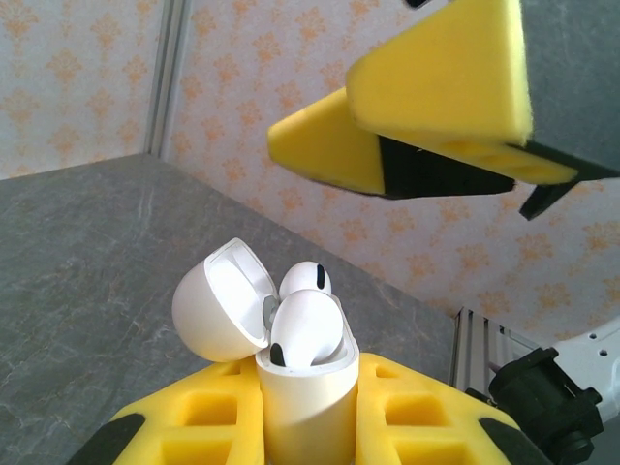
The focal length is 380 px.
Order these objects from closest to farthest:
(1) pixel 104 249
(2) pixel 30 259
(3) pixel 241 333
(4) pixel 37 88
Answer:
(3) pixel 241 333, (2) pixel 30 259, (1) pixel 104 249, (4) pixel 37 88

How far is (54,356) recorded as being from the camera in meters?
0.363

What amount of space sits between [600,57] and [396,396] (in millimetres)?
82

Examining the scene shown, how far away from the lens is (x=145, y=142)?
0.835 meters

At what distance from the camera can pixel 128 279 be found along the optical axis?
1.582ft

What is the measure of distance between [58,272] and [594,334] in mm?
579

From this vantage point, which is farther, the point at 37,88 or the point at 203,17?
the point at 203,17

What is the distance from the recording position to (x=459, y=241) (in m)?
0.668

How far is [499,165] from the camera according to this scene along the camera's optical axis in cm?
9.9

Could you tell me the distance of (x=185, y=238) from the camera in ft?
1.959

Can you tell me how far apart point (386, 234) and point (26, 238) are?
0.560 metres

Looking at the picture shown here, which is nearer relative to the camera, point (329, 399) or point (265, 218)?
point (329, 399)

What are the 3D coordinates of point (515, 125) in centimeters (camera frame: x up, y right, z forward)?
(2.1, 4.2, 7.5)

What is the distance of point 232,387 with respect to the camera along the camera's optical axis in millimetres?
69

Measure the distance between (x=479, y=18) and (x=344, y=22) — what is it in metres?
0.630

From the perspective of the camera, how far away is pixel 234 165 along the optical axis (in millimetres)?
800

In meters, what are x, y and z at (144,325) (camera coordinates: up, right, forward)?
(-0.104, -0.182, 0.430)

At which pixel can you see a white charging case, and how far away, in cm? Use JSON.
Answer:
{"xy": [302, 387], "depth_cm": 6.6}
